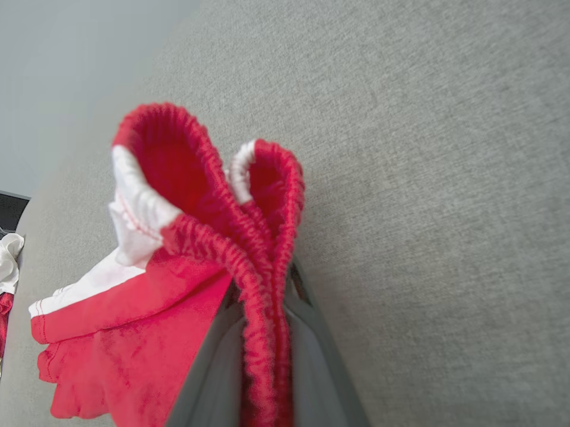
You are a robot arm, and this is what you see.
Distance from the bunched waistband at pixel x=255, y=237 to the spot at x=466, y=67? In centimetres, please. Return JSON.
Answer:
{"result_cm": 10.1}
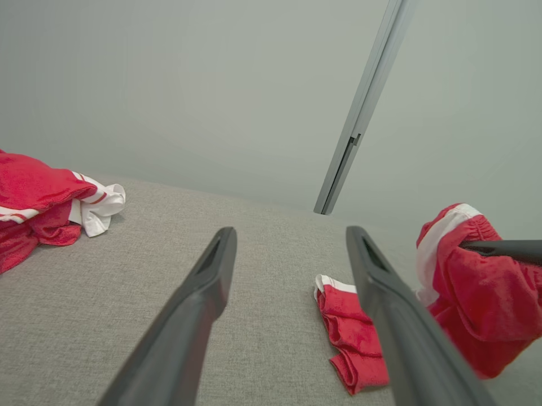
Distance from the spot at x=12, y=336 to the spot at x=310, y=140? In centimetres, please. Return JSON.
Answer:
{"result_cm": 64.8}
